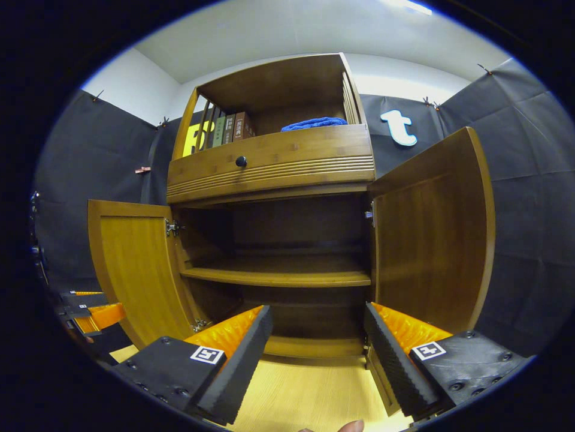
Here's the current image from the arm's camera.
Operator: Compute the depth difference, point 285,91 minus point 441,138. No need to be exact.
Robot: -186 mm
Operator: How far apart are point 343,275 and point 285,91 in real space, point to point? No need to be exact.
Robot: 783 mm
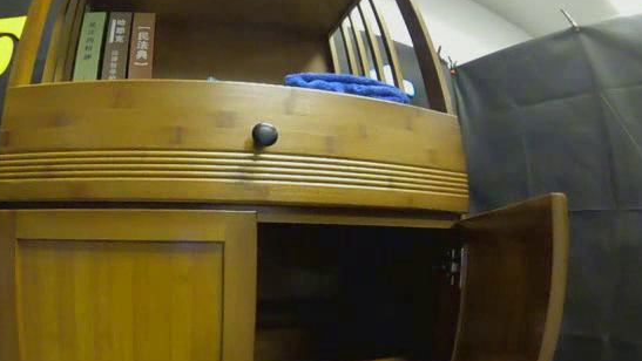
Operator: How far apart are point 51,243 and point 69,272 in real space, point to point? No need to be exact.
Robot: 38 mm
